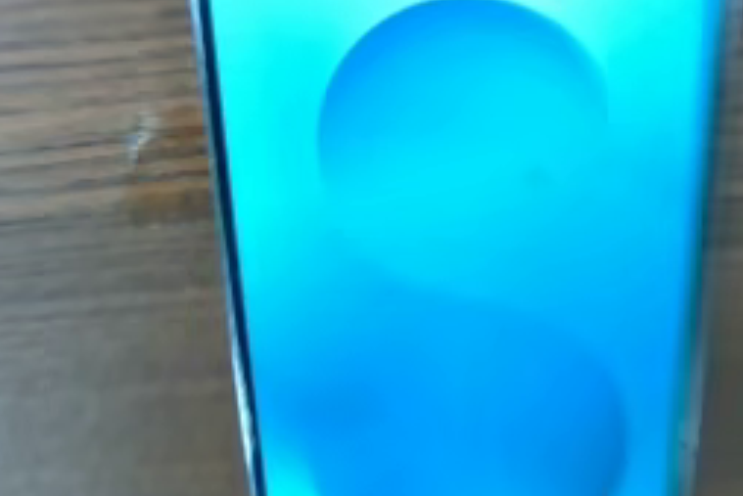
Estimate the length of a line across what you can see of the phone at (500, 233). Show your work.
True size ≈ 7.1 cm
Opposite edges: (224, 242), (703, 227)
Apparent size = √((703 - 224)² + (242 - 227)²) = 479 px
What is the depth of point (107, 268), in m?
0.149
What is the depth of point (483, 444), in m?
0.154
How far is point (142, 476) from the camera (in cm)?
16.3
